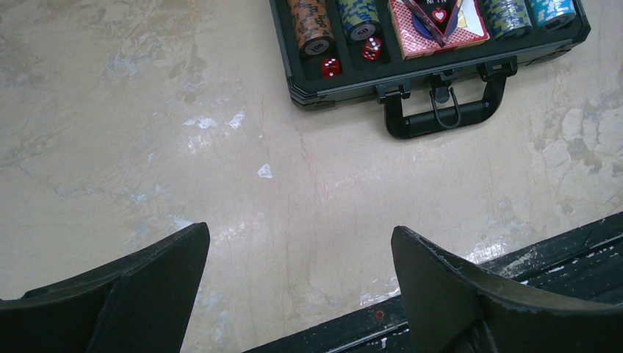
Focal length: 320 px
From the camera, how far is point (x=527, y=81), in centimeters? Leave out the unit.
38.7
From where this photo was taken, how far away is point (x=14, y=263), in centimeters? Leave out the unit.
34.6
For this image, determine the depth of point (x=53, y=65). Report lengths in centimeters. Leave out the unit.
37.5
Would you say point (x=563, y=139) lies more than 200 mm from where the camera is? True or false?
True
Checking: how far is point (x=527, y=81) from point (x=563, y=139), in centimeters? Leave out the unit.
8.2
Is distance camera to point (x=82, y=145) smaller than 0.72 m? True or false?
True
